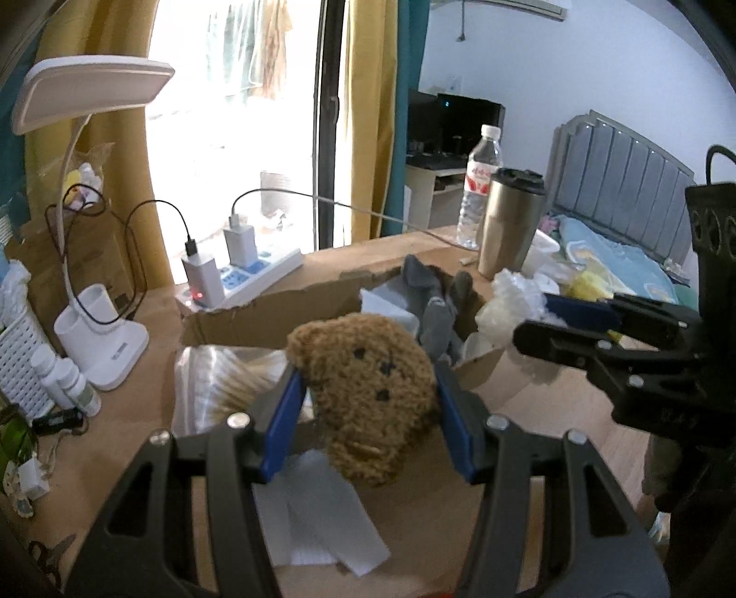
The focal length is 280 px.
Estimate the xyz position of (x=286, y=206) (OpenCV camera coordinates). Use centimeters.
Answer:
(-58.8, -67.8, 197.8)

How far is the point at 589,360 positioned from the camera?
9.4 cm

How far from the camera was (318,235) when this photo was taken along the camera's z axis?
1.314m

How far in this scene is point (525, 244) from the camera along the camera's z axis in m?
0.354

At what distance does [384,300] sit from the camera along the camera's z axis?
0.269m

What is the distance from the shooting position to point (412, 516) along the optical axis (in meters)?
0.154

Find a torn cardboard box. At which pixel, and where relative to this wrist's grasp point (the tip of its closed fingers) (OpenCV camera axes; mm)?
(276,308), offset (-80, -24, 115)

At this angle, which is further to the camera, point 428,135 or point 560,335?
point 428,135

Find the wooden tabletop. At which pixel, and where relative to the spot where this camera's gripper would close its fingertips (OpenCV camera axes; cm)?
(552, 414), offset (18.6, 8.2, 8.6)

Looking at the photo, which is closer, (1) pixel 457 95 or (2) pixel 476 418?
(2) pixel 476 418

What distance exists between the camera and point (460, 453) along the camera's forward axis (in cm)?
7.2

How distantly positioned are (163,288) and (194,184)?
1730 millimetres

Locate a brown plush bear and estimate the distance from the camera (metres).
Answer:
(368, 405), 0.094 metres

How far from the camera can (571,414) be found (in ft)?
0.703

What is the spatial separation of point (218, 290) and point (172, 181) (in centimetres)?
184.4

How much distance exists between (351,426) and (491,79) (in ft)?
7.333

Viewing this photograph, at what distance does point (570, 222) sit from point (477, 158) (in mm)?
1463

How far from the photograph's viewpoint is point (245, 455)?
6.4 cm

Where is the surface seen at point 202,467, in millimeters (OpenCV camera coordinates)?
(-47, 49, 60)

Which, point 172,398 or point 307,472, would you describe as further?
point 172,398
